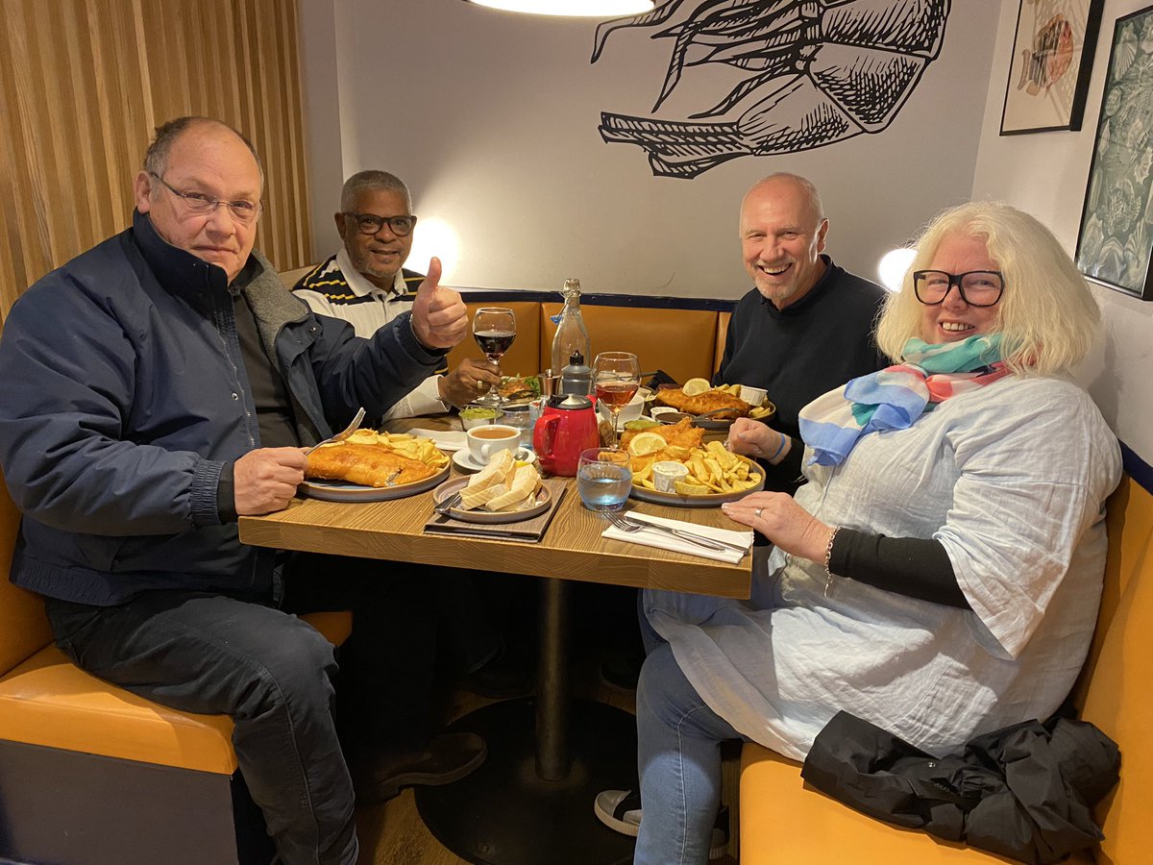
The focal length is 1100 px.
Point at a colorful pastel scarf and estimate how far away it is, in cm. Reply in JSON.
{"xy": [897, 393], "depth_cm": 170.5}
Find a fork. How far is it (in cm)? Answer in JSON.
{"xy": [670, 531], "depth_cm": 158.7}
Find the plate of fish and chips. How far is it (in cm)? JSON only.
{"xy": [374, 467], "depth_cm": 171.0}
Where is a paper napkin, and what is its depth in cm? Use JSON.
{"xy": [681, 543], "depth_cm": 154.9}
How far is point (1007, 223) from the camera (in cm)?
167.9
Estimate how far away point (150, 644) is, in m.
1.73
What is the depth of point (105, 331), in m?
1.76
